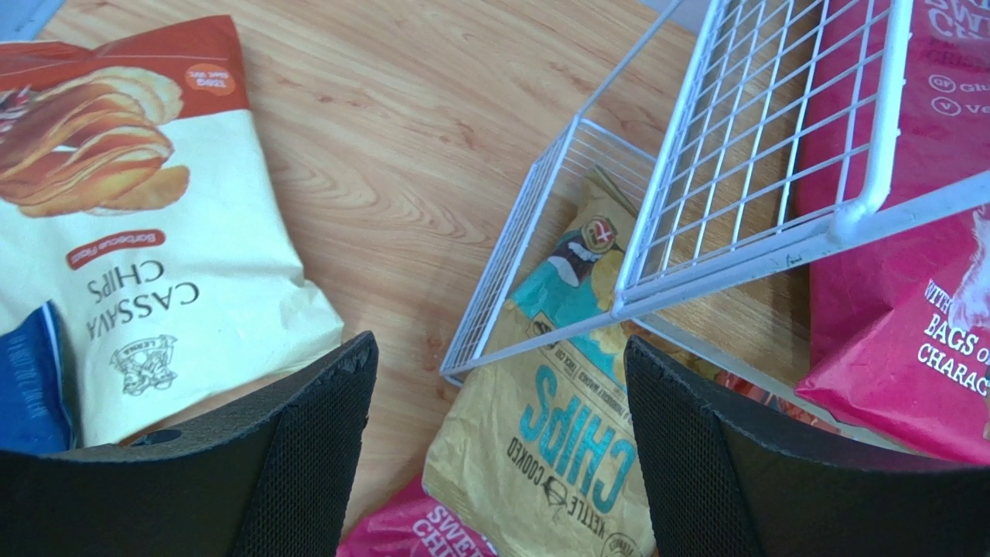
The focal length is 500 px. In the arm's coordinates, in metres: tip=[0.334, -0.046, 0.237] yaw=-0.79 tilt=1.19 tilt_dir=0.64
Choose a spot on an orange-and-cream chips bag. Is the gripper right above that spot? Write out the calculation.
Orange-and-cream chips bag: pixel (145, 240)
Going straight down, the gripper lands at: (398, 397)
Error right in the picture ~ -0.144 m
Error up in the picture ~ 0.069 m
Picture right, in the arm's axes = (cos(yaw), sin(yaw)) = (cos(-0.79), sin(-0.79)) = (0.704, -0.710)
Picture up, in the arm's axes = (-sin(yaw), cos(yaw)) = (0.710, 0.704)
Move = error right * picture right + error up * picture up = -0.144 * (0.704, -0.710) + 0.069 * (0.710, 0.704) = (-0.052, 0.151) m
Goal = tip + move = (0.334, -0.046) + (-0.052, 0.151) = (0.282, 0.105) m
Length of the move = sqrt((-0.052)**2 + 0.151**2) = 0.160 m
Lined up (within 0.02 m)? 0.160 >= 0.02, so no
